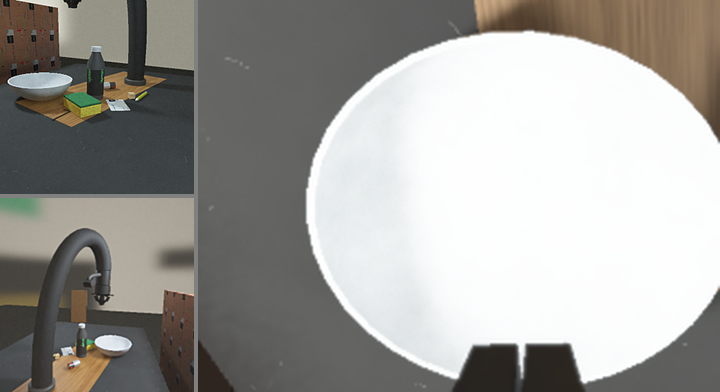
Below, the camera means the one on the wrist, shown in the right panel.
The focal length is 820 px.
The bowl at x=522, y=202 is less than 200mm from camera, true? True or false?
false
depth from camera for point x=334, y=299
Its depth is about 18.7in.
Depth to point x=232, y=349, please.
19.7in.
